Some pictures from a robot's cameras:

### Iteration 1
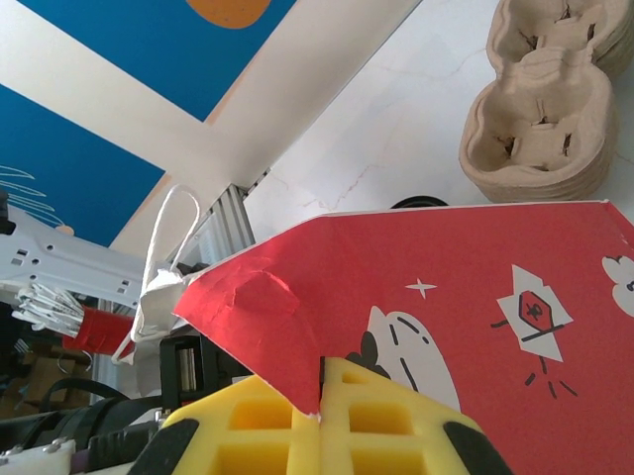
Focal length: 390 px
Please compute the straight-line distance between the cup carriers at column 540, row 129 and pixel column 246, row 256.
13.3 in.
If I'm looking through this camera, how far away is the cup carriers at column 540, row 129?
13.4 in.
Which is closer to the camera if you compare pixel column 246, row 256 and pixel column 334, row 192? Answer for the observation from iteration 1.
Pixel column 246, row 256.
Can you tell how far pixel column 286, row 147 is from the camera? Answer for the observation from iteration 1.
30.1 in.

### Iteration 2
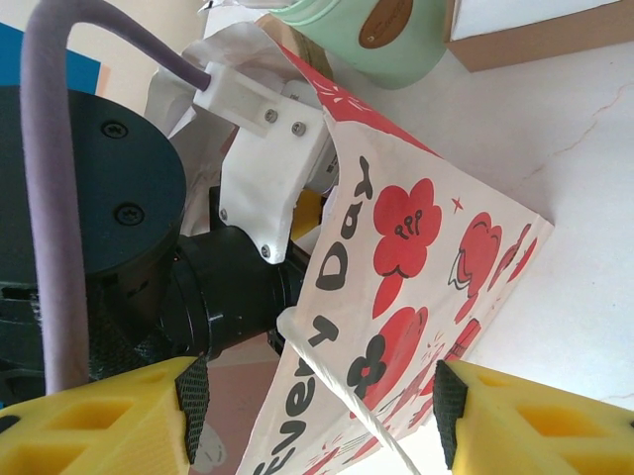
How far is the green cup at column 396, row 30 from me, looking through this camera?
12.7 in.

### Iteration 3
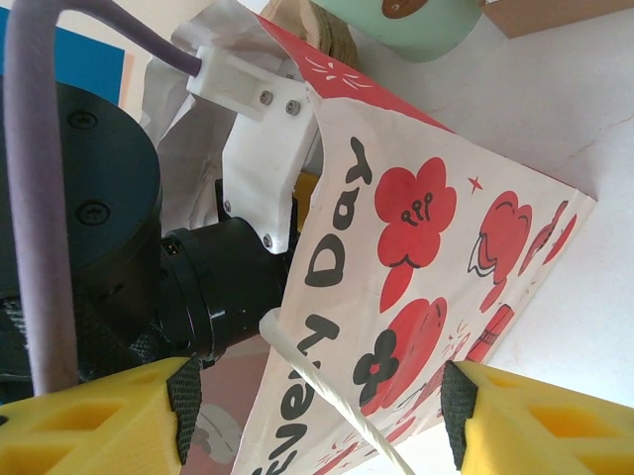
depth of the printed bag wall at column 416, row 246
5.6 in.
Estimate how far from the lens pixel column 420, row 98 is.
14.6 in.
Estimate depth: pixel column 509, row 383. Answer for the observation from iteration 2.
3.0 in.
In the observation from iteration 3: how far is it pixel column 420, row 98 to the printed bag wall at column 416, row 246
10.8 in.

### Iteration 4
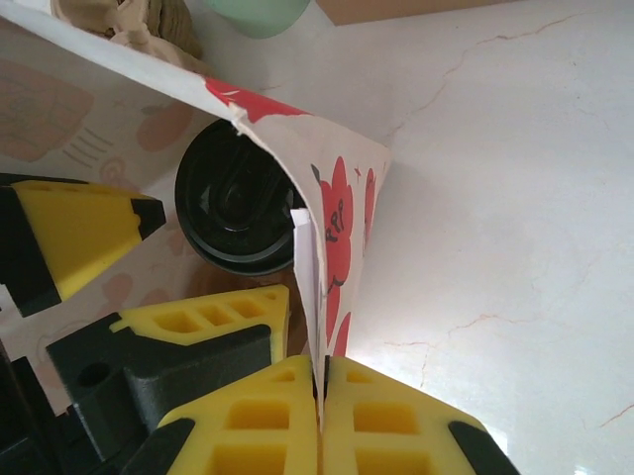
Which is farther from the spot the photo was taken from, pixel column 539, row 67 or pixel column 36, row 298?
Pixel column 539, row 67.
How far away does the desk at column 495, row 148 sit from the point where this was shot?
11.5 in.

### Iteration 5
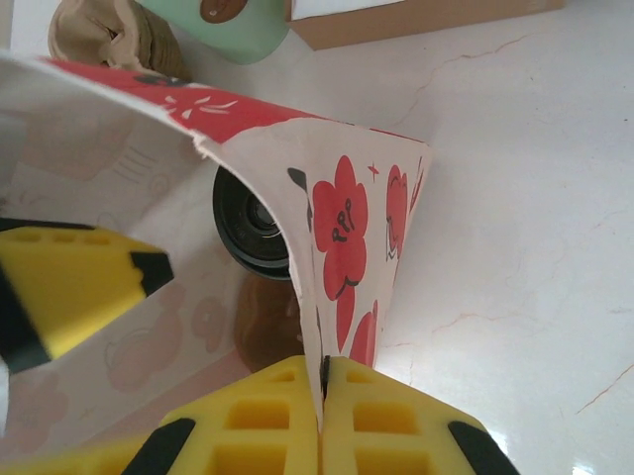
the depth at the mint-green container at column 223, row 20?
12.8 in.
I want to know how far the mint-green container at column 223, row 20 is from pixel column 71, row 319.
10.8 in.

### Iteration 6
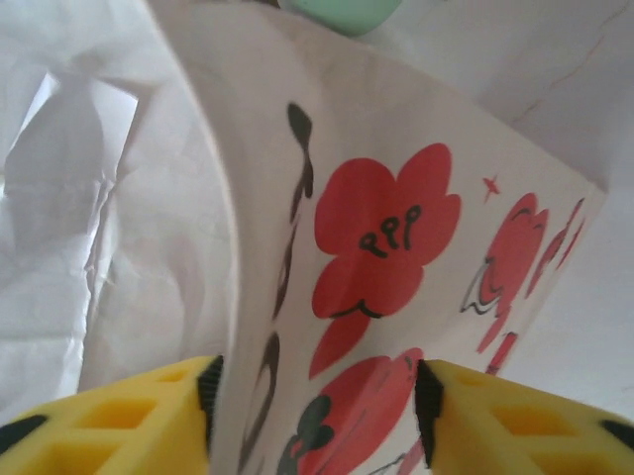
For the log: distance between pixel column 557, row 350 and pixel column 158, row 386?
9.3 in.
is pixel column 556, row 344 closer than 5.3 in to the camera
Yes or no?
No.
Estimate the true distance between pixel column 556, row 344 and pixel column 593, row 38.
7.1 in.
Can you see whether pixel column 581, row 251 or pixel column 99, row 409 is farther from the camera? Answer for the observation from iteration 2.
Pixel column 581, row 251.
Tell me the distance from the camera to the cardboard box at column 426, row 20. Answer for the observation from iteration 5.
12.1 in.
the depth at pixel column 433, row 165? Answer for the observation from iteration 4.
12.2 in.
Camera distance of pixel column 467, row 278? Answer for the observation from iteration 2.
8.0 in.
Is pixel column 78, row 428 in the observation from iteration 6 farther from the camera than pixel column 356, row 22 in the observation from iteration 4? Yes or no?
No.
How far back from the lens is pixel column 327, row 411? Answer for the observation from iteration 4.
2.7 in.
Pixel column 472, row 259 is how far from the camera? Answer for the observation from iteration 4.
11.8 in.
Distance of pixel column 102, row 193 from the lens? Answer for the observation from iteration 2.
3.3 in.
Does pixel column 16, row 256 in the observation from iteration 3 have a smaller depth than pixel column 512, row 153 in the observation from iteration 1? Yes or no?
Yes.
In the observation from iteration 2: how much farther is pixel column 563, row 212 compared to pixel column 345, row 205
7.1 in.
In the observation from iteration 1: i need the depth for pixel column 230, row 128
29.1 in.
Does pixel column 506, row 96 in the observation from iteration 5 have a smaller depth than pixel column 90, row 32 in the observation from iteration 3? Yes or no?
Yes.
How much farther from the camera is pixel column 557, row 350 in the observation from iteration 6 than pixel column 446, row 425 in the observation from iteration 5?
6.6 in.
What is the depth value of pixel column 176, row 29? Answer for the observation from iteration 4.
13.7 in.
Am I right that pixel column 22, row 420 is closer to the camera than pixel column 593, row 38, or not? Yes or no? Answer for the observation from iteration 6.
Yes.
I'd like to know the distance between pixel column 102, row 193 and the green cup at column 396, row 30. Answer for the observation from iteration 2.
12.2 in.
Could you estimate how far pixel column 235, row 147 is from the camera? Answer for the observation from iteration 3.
6.7 in.
